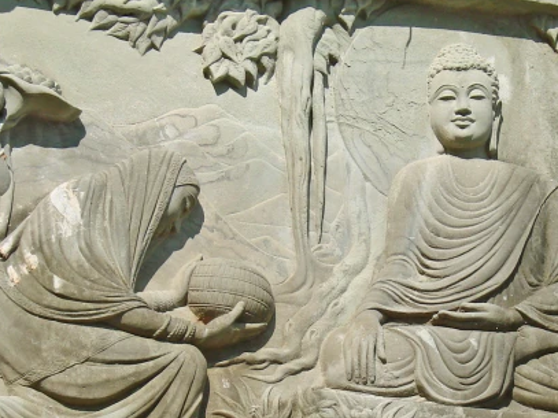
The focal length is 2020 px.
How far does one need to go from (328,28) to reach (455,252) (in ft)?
4.19

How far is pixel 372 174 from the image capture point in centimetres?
953

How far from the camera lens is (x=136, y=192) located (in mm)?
8894

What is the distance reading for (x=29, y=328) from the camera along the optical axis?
28.1ft

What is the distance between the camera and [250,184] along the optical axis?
933 cm

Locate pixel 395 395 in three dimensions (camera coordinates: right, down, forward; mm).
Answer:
(513, 821, 8900)

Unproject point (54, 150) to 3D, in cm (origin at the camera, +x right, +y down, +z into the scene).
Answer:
(-100, -26, 903)

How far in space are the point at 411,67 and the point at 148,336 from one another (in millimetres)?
2033

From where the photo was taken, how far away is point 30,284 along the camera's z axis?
8.63 m

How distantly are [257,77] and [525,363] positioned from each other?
1827 mm

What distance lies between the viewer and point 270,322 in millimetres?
9055

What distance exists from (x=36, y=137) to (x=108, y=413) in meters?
1.34

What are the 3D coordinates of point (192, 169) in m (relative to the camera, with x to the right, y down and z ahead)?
(-0.39, -0.18, 9.19)

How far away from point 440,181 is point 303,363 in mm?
1130

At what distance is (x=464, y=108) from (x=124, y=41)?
163 cm

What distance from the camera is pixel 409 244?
9.31 metres

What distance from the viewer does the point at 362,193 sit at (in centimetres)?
949

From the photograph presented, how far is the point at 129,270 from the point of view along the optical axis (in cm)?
878
